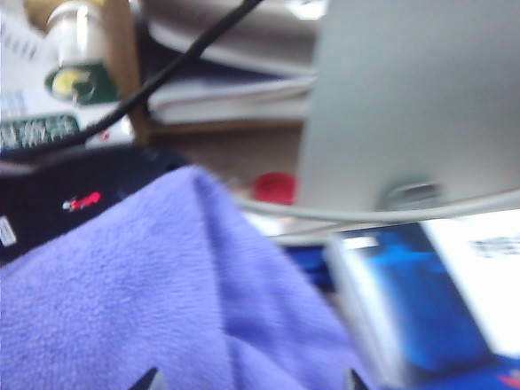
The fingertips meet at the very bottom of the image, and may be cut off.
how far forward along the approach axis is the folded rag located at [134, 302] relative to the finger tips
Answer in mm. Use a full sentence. Measured along the approach axis, the fingertips are short of the folded rag located at [134, 302] by 47 millimetres.
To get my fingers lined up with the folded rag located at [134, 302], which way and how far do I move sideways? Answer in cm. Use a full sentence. I need to move sideways to line up with the folded rag located at [134, 302], and the move is 4.8 centimetres left.
